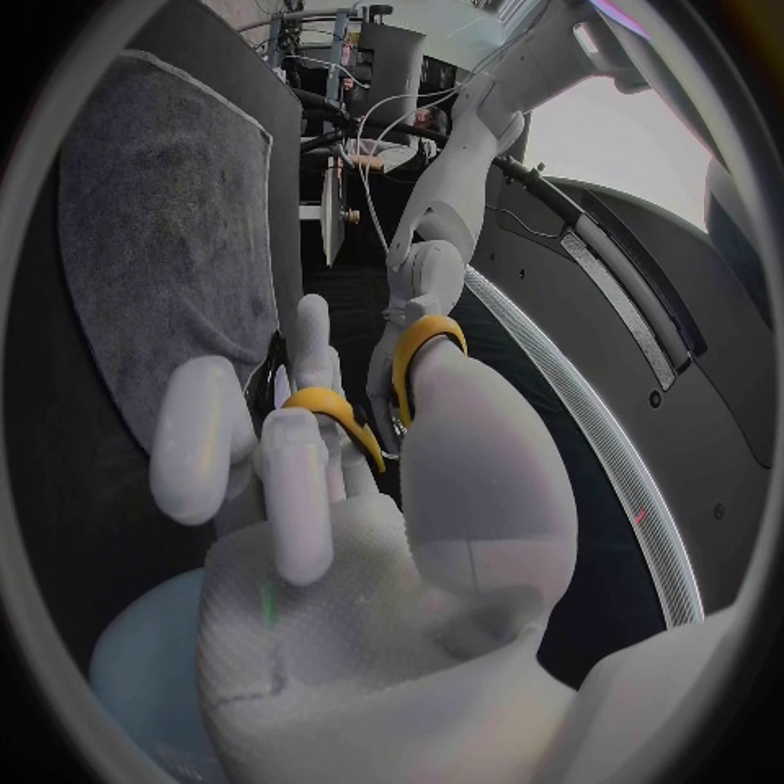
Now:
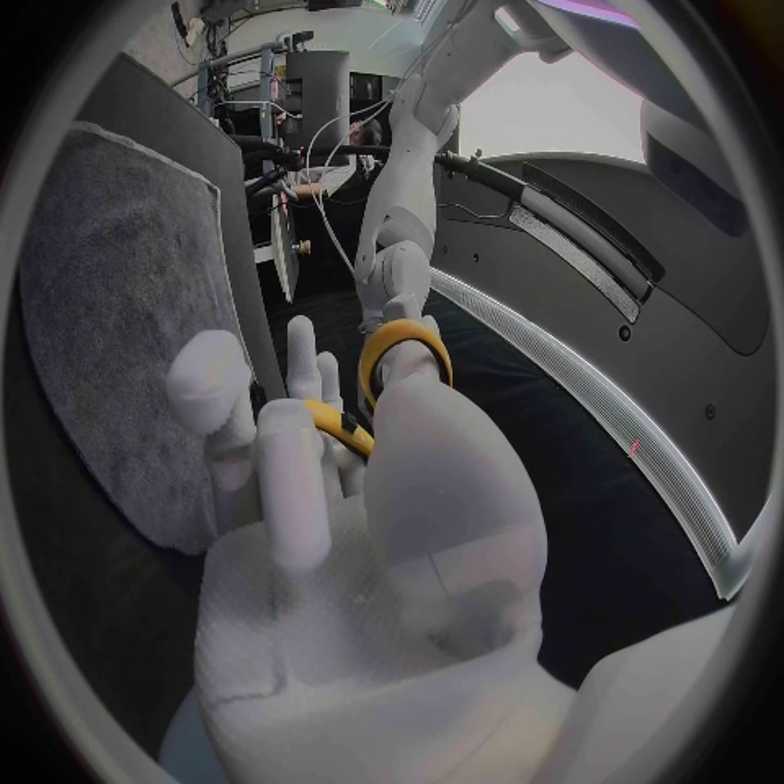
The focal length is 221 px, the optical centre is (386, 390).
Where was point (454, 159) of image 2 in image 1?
[515, 166]
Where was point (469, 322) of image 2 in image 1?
[503, 337]
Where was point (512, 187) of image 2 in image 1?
[569, 210]
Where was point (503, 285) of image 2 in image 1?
[544, 309]
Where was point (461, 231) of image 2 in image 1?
[511, 242]
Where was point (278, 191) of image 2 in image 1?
[335, 155]
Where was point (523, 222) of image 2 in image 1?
[574, 251]
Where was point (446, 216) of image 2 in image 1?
[499, 223]
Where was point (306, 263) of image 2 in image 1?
[351, 232]
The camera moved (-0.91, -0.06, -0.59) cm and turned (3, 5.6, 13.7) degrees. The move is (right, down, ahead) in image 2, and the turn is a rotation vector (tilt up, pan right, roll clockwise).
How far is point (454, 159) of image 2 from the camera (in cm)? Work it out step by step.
In image 1: (515, 166)
Lens distortion: too large to triangulate
Depth by eye ≈ 44.3 cm
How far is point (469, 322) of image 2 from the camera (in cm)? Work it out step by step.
In image 1: (503, 337)
Lens distortion: too large to triangulate
Depth by eye ≈ 203.8 cm
